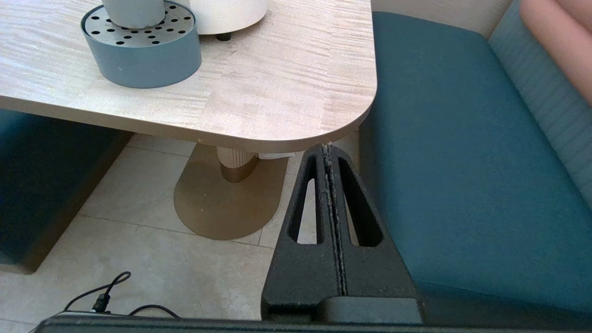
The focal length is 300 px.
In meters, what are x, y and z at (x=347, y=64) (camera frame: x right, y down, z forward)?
(0.073, -0.142, 0.422)

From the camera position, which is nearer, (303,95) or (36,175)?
(303,95)

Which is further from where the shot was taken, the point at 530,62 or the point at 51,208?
the point at 530,62

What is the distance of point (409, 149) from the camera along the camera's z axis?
2.558 ft

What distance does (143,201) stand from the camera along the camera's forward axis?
105.7 centimetres

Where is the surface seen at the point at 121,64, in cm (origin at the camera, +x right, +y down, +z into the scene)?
(-18.6, -10.8, 31.9)

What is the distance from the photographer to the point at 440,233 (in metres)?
0.63

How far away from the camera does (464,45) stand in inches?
46.55

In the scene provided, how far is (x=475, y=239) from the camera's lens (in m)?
0.63

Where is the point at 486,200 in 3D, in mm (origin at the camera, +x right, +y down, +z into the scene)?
(453, 81, 701)

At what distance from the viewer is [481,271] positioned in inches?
23.25

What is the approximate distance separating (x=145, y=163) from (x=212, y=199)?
0.31 metres

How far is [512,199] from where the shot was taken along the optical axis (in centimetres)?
71.3

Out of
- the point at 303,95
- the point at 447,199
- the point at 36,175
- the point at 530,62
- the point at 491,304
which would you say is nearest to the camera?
the point at 303,95

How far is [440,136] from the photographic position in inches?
32.46

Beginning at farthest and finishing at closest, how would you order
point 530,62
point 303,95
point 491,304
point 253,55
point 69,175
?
1. point 530,62
2. point 69,175
3. point 491,304
4. point 253,55
5. point 303,95

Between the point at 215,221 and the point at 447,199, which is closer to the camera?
the point at 447,199

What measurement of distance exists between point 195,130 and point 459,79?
39.70 inches

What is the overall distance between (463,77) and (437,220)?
636mm

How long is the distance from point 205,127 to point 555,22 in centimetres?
112.1

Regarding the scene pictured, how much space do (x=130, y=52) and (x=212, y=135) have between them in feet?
0.40

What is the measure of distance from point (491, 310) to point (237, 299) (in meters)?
0.66

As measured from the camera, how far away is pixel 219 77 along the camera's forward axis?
1.216 ft
